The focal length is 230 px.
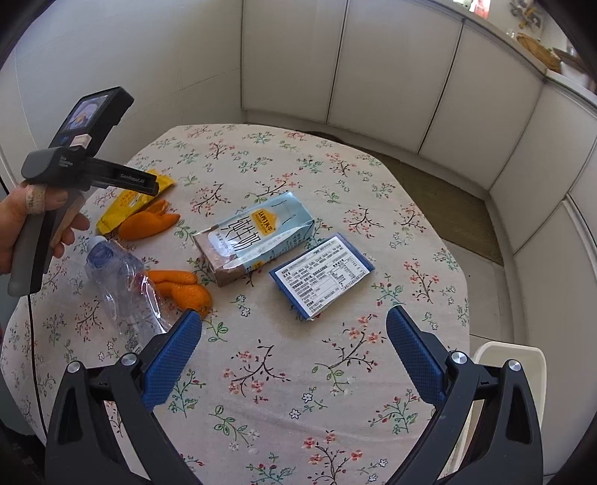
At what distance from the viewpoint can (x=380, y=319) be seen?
0.208 m

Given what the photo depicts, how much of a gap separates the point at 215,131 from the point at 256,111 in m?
0.656

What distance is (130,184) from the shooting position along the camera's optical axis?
0.178 m

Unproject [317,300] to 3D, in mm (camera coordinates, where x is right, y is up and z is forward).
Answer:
(20, -47, 198)

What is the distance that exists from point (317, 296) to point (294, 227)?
76 mm

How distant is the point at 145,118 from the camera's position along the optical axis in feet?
1.483

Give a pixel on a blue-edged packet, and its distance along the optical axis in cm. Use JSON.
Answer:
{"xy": [323, 274], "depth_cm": 21.4}

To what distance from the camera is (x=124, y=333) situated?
0.171m

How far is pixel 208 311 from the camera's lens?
197 mm

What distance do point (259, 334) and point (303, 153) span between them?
0.902ft

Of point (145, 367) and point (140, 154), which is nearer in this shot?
point (145, 367)

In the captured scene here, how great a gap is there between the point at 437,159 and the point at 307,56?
2.146 feet

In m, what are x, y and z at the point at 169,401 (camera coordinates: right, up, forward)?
(-0.108, -0.135, 0.144)

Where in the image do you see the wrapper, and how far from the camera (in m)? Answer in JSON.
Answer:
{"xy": [127, 202], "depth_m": 0.262}

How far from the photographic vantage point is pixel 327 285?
207mm

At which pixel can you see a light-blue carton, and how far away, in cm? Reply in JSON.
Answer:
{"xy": [258, 235], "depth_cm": 22.8}

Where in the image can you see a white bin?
(497, 354)

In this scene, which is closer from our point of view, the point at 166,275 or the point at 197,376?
the point at 197,376

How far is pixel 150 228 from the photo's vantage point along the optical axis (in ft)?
0.768

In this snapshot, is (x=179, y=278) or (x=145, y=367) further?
(x=179, y=278)

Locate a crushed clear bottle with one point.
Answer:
[119, 284]

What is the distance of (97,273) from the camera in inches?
6.97
